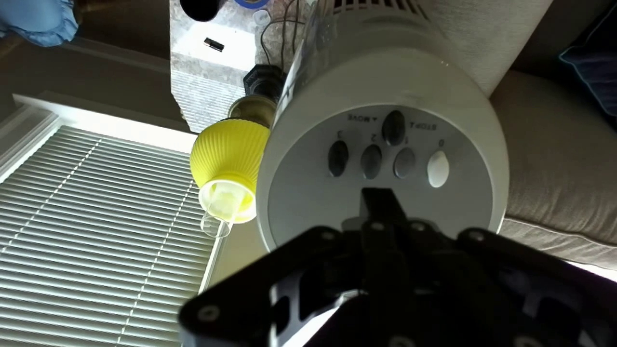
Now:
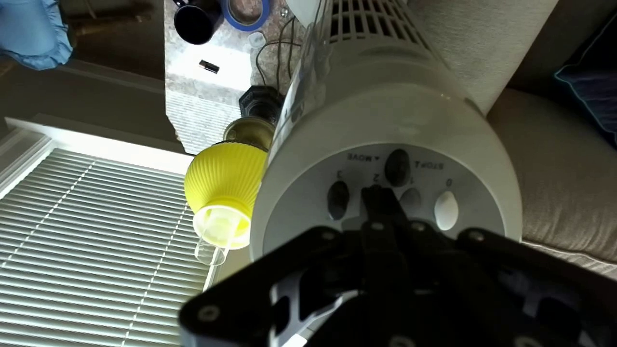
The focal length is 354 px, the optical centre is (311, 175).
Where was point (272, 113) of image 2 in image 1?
[276, 92]
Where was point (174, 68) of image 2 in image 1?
[179, 46]
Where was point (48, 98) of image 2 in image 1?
[55, 76]
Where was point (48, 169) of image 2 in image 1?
[56, 145]
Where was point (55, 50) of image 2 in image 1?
[61, 26]
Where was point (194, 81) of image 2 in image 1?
[199, 59]
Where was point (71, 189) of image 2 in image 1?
[78, 166]
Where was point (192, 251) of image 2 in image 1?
[196, 227]
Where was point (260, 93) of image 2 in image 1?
[264, 72]
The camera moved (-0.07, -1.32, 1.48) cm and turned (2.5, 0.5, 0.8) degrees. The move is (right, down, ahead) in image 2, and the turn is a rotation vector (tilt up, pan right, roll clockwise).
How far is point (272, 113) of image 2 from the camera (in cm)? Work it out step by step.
Match in image 1: (276, 92)
Lens distortion: small
Without the rotation = (276, 92) rotated by (-2.5, -0.5, -0.8) degrees = (272, 109)
Shift in y = 109 - 113 = -4 px, too small to triangulate
Depth: about 90.3 cm
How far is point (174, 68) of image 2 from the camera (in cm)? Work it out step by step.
Match in image 1: (179, 46)
Lens distortion: small
Without the rotation = (179, 46) rotated by (-2.5, -0.5, -0.8) degrees = (176, 65)
Shift in y = 65 - 68 = -3 px, too small to triangulate
Depth: about 90.6 cm
